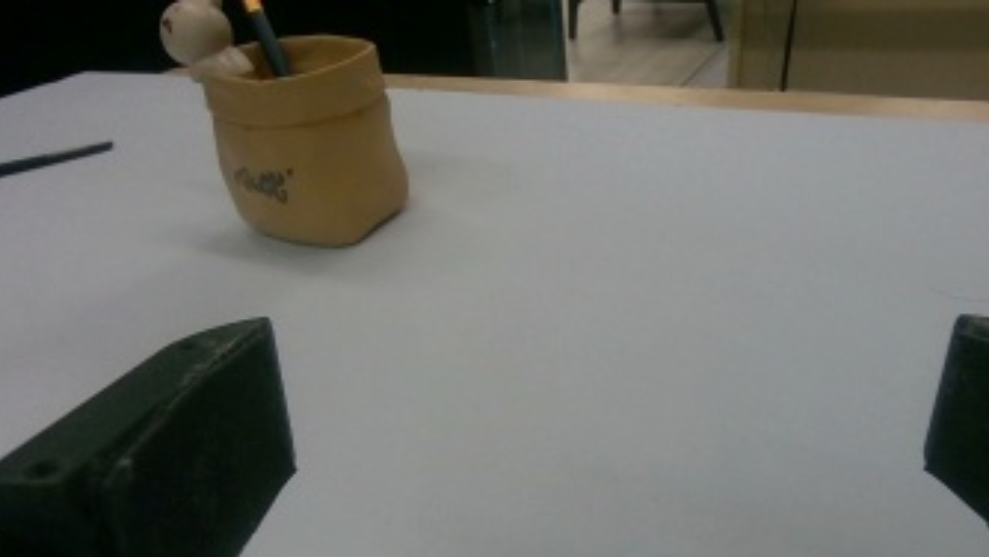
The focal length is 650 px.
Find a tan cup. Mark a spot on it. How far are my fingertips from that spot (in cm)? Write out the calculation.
Where the fingertips would meet: pixel (612, 392), depth ~ 11.2 cm
Tan cup: pixel (312, 167), depth ~ 27.7 cm
Ahead = object depth - fingertip depth = 27.7 - 11.2 = 16.5 cm
Right of the fingertips ~ -11.6 cm
Down from the fingertips ~ -8.8 cm
Total distance = sqrt(ahead**2 + right**2 + down**2) = sqrt(16.5**2 + (-11.6)**2 + (-8.8)**2) = 22.0 cm
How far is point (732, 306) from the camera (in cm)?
23.6
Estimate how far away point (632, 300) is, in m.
0.25
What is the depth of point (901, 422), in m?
0.18
